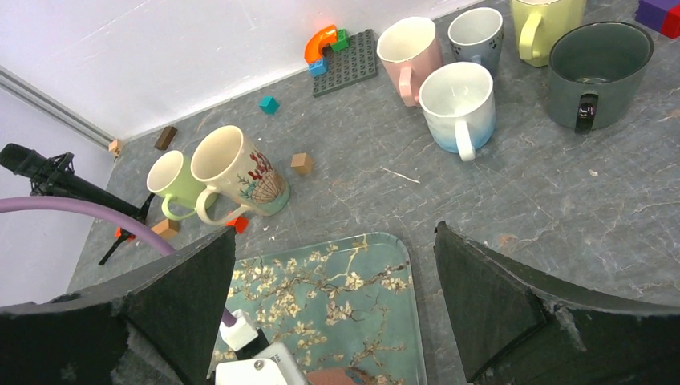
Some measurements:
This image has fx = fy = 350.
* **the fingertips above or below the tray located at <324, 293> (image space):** Above
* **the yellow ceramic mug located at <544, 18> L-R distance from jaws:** 24 centimeters right
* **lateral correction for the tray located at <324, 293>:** Left
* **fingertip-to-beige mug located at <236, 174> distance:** 35 centimeters
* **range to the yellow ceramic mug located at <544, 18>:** 41 centimeters
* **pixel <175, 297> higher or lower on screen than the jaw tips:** Lower
